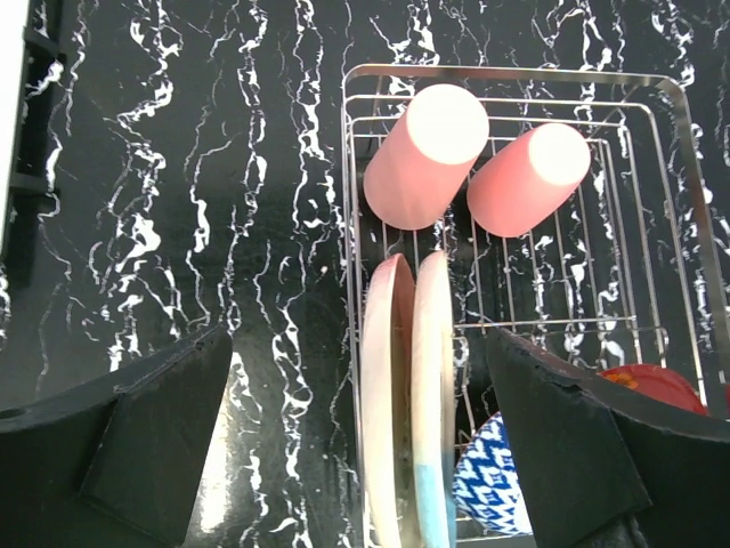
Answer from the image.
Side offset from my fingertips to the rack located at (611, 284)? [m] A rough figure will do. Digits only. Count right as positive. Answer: 0.26
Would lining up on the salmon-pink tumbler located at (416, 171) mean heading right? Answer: Yes.
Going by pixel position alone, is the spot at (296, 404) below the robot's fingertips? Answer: Yes.
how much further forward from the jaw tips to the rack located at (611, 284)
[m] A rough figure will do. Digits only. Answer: 0.22
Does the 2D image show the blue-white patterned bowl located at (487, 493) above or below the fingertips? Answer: Below.
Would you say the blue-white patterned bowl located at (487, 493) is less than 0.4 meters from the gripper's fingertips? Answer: Yes.
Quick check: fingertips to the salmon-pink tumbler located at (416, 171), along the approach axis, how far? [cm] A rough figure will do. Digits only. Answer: 19
